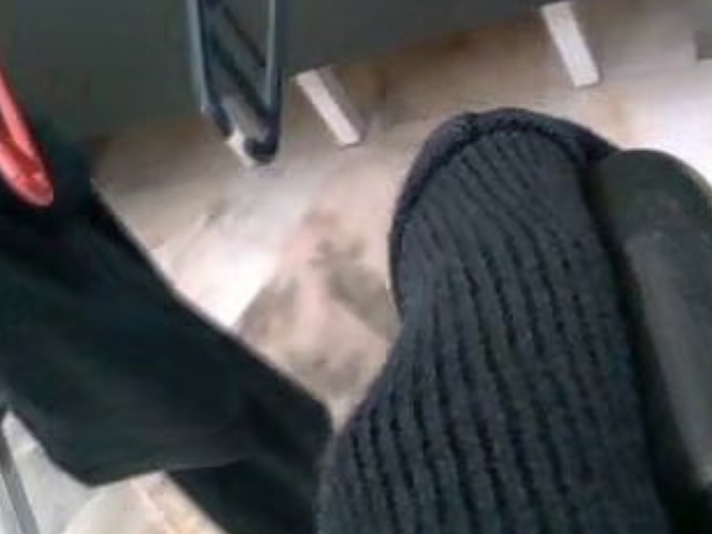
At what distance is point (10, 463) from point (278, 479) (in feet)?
1.607

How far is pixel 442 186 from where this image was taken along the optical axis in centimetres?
8.4

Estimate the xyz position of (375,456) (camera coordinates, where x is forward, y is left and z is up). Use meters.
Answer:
(0.065, -0.001, -0.013)

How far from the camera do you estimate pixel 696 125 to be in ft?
3.701

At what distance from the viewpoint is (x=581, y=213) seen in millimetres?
77

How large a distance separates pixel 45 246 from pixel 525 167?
0.480 metres

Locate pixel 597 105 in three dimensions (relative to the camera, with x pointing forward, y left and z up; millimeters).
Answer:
(1238, -333, 222)

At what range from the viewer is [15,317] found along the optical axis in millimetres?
505

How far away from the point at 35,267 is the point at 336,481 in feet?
1.569

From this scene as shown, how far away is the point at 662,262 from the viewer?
0.232 feet

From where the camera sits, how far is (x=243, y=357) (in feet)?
2.115

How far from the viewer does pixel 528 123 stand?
89 mm

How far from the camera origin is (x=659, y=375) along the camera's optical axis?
63 mm

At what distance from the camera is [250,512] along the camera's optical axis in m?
0.675

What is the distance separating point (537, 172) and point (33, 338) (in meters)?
0.470

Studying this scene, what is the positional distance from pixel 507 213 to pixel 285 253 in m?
1.277

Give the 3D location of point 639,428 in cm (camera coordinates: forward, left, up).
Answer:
(6.2, -1.9, -1.1)

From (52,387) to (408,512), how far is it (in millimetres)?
496
